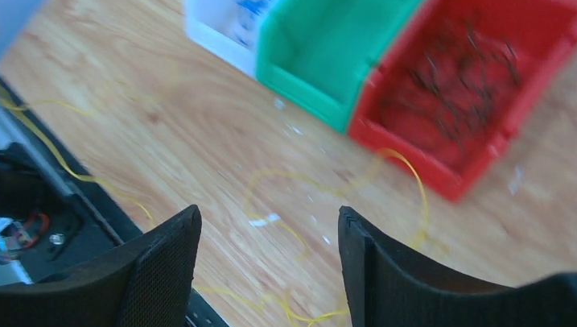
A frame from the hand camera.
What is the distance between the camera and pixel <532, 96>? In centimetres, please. 26 centimeters
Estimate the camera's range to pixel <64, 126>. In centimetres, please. 50 centimeters
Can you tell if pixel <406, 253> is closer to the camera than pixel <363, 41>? yes
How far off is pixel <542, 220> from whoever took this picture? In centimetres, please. 31 centimeters
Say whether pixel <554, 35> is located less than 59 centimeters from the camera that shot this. yes
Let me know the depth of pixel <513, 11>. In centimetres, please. 30 centimeters
